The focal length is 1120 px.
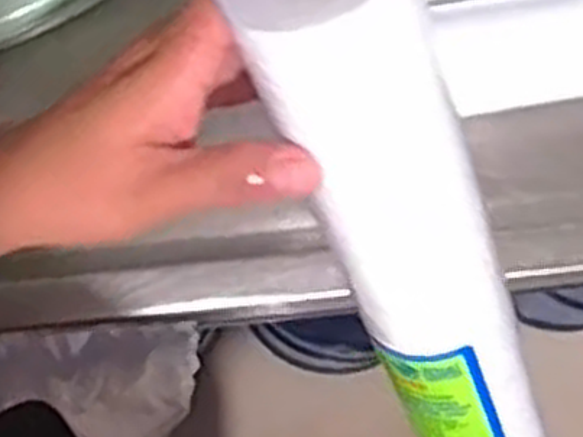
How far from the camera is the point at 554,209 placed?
0.622m

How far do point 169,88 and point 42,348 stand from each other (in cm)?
58.6

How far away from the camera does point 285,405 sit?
142.4 cm

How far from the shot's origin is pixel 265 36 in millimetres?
321

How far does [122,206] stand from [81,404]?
616mm

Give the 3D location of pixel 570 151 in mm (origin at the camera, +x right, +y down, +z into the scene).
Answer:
(160, -39, 647)

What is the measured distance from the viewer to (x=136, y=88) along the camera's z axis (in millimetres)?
362

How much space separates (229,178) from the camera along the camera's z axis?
35.6 cm

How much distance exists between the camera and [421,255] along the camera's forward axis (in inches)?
16.18

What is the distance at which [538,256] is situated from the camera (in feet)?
1.980

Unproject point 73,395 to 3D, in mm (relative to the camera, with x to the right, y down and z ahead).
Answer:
(-181, 146, 934)

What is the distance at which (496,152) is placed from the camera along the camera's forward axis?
64.1 centimetres

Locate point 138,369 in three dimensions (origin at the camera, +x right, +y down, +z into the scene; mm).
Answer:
(-125, 123, 923)

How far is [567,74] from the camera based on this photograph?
603mm

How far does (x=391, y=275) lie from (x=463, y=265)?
31mm

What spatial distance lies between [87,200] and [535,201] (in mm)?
325
